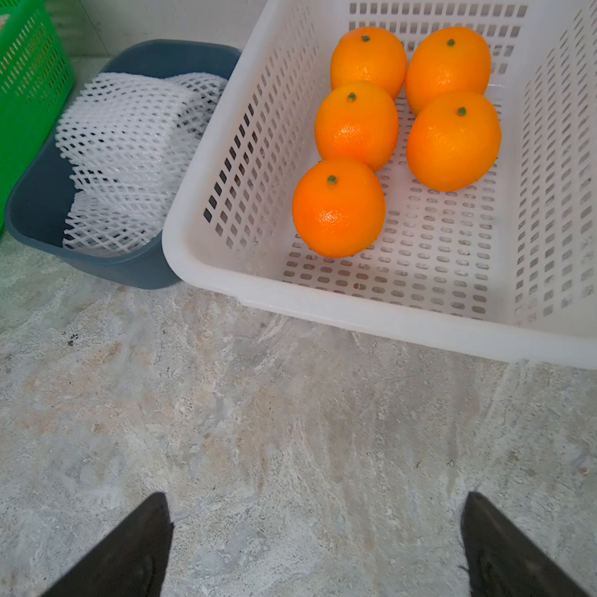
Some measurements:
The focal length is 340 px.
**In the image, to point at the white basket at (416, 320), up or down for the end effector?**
Up.

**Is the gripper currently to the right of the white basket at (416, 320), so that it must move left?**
No.

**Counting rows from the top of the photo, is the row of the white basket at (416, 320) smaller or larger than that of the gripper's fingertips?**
Smaller.

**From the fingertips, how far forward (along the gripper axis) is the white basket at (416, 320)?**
~8.8 cm.

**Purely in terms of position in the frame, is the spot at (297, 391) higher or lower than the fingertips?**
Higher.

